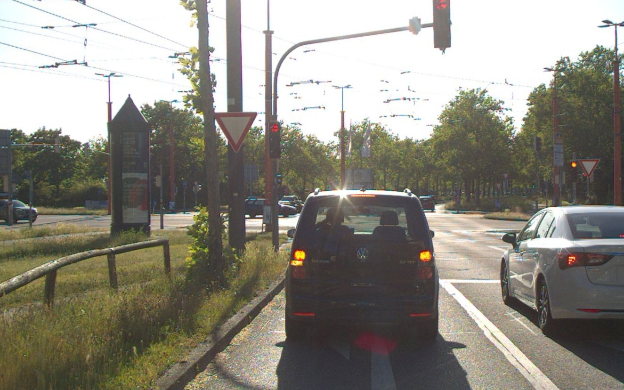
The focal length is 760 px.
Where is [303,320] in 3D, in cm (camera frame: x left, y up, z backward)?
(9, -130, -822)

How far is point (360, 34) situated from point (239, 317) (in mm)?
9887

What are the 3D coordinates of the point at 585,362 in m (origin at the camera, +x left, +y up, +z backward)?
(-2.63, -1.54, -7.15)

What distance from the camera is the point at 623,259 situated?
7936 millimetres

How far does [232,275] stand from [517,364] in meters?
6.03

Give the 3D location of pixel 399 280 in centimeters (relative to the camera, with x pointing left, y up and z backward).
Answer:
(-93, -86, -800)

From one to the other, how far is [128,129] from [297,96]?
494 inches

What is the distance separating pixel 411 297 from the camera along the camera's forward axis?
25.9 feet

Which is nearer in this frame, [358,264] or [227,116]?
[358,264]

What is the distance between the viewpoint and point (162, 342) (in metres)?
7.42

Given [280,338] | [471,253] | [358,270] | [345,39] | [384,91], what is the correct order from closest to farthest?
[358,270]
[280,338]
[345,39]
[471,253]
[384,91]

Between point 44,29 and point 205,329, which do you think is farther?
point 44,29

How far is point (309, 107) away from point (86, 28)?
1265 centimetres

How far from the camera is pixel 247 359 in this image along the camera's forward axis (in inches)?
298

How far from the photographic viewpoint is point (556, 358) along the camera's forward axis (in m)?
7.36

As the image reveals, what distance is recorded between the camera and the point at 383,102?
3094cm

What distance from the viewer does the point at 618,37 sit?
162 feet

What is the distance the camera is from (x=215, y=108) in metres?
12.6

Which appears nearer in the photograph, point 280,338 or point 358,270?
point 358,270

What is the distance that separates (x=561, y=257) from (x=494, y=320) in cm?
160

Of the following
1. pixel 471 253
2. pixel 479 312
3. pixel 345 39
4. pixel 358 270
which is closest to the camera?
pixel 358 270

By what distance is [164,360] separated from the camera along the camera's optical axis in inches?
262

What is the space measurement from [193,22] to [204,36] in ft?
1.29
